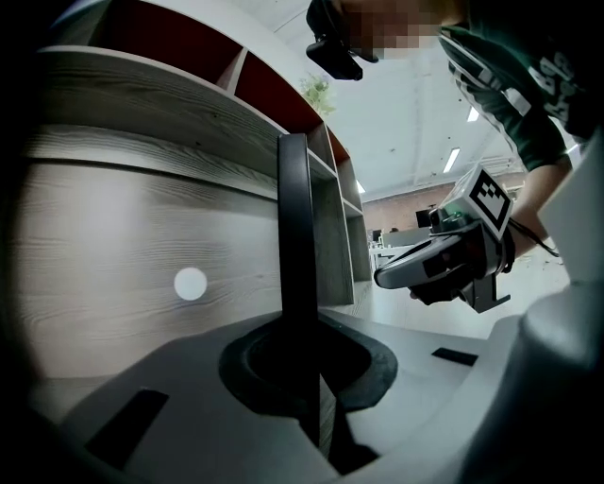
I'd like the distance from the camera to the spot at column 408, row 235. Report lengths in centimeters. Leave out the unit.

213

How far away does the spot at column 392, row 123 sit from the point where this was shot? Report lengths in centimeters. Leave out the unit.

172

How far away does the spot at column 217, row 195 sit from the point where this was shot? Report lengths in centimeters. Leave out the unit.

24

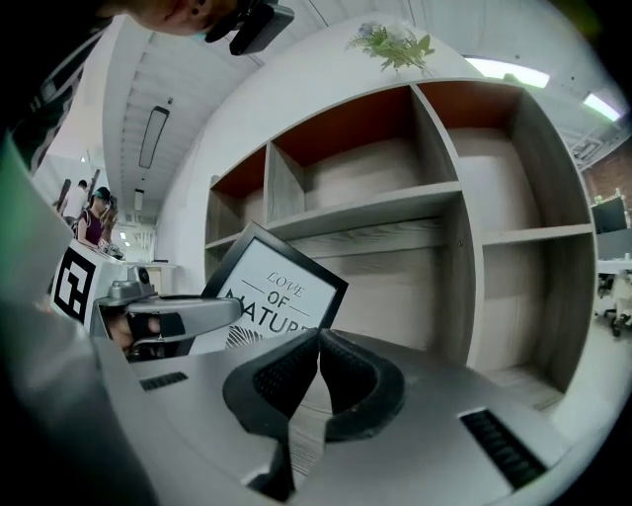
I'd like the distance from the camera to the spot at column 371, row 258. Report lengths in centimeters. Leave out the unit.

31

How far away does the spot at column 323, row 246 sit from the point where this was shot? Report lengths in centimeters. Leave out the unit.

35

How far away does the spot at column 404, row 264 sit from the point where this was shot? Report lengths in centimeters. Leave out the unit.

28

